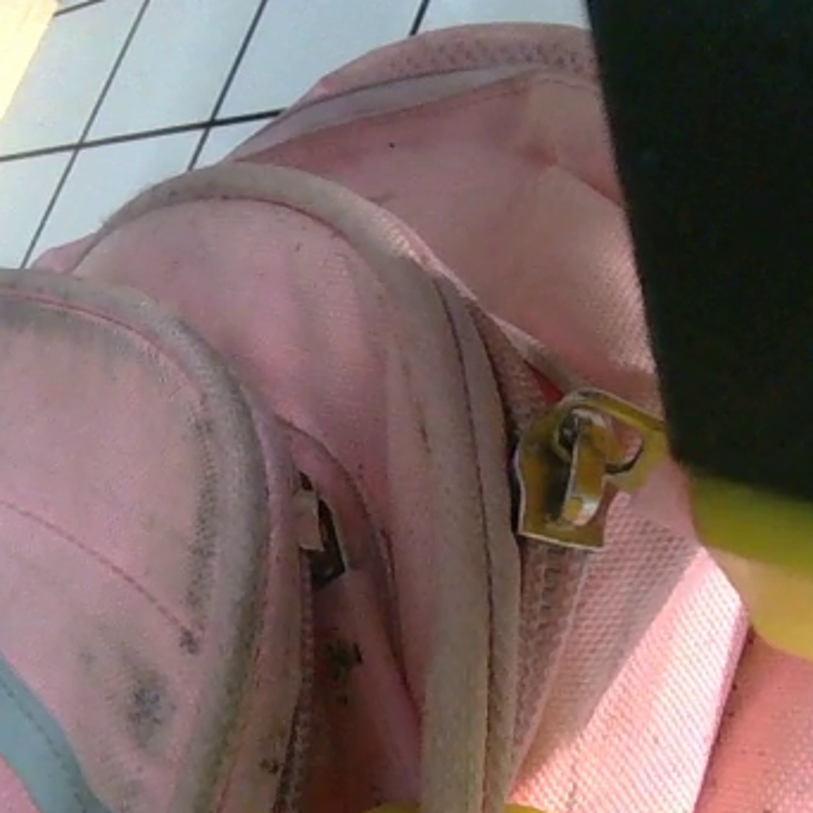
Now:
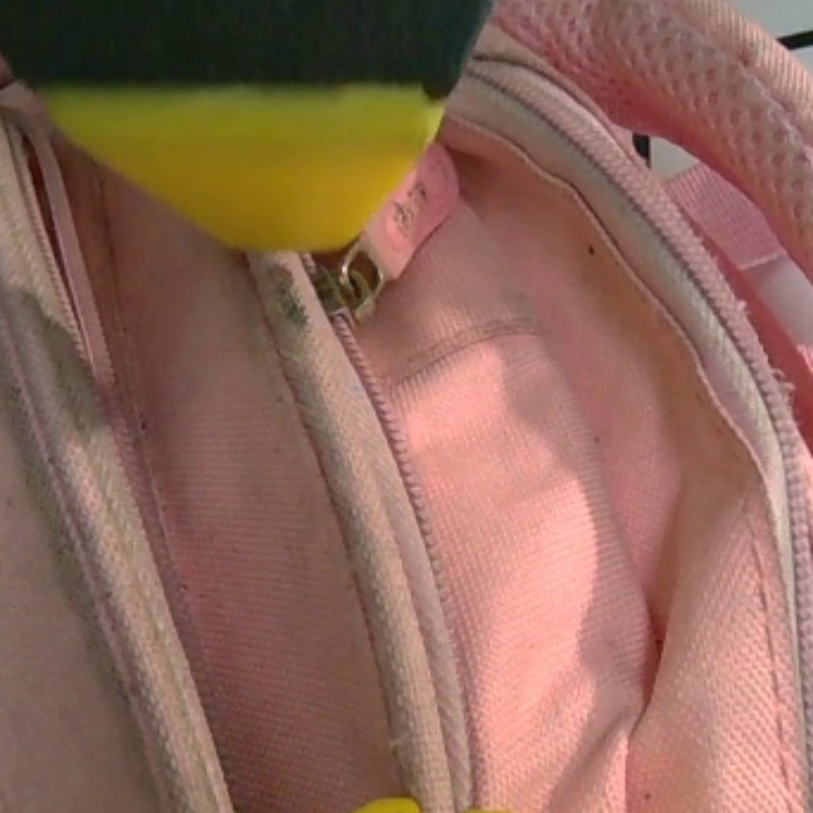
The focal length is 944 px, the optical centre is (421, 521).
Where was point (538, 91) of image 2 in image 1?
hidden
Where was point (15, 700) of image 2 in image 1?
out of view
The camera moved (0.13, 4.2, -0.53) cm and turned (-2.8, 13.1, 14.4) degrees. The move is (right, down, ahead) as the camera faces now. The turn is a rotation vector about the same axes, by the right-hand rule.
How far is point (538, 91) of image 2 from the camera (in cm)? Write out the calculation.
In image 1: hidden, so can't triangulate
Depth by eye ≈ 12.7 cm
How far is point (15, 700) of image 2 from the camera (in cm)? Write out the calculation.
In image 1: out of view, so can't triangulate
Depth by eye ≈ 11.1 cm
